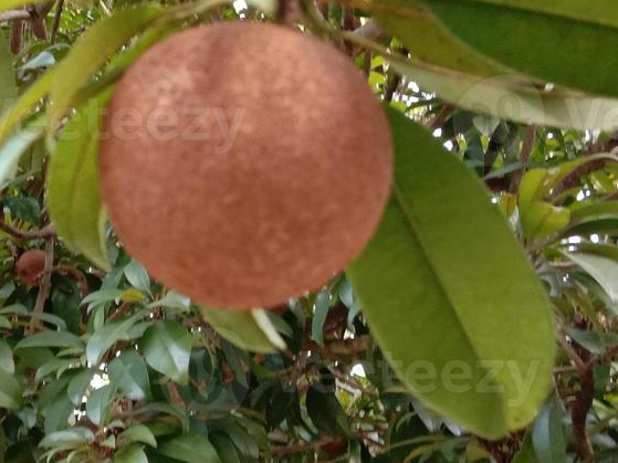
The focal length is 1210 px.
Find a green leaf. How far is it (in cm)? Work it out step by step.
Position in the image: (454, 293)
Edge pixels: (390, 112), (503, 432)
Apparent size = sqrt((503 - 390)^2 + (432 - 112)^2) = 339 px
Actual size: about 8.7 cm
Depth = focal length * actual size / apparent size = 1210 * 8.7 / 339 = 31.1 cm
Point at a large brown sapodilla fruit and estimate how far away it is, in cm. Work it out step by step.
Position in the image: (244, 164)
Edge pixels: (103, 137), (389, 189)
Apparent size = sqrt((389 - 103)^2 + (189 - 137)^2) = 291 px
Actual size: about 6.2 cm
Depth = focal length * actual size / apparent size = 1210 * 6.2 / 291 = 25.8 cm
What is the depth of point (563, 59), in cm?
27.4
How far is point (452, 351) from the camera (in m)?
0.312
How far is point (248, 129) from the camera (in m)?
0.252
